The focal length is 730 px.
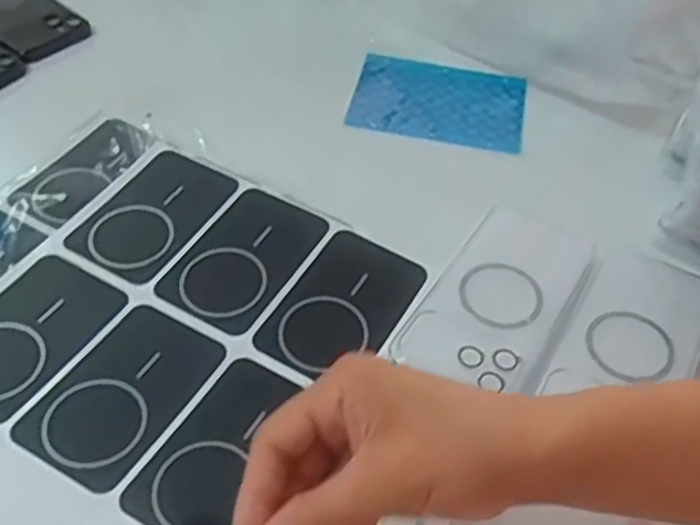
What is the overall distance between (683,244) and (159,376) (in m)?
0.368

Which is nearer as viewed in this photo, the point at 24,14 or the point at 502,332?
the point at 502,332

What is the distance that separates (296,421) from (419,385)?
0.049m

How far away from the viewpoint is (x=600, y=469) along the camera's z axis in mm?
298

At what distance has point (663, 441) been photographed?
12.01 inches

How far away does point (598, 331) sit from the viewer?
0.446m

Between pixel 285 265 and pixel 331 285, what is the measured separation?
34 mm

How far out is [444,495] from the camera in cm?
26.3

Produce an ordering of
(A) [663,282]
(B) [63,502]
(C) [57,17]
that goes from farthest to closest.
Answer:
(C) [57,17]
(A) [663,282]
(B) [63,502]

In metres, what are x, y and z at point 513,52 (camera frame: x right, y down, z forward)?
(0.140, -0.179, 0.626)

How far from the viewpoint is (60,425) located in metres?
0.404

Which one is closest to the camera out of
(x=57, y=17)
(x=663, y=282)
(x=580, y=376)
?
(x=580, y=376)

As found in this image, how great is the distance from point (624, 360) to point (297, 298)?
0.204m

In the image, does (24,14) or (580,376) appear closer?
(580,376)

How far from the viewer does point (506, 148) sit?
585 mm

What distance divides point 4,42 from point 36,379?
34.7cm

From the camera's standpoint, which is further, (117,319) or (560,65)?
(560,65)

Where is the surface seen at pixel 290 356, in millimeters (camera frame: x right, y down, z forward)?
(-35, 56, 438)

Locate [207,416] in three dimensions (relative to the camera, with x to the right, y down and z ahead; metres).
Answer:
(-0.080, 0.087, 0.415)

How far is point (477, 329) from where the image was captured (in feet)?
1.436

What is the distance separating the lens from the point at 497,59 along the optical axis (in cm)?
63.8

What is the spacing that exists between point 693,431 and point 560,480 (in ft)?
0.215

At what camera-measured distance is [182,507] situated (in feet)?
1.234
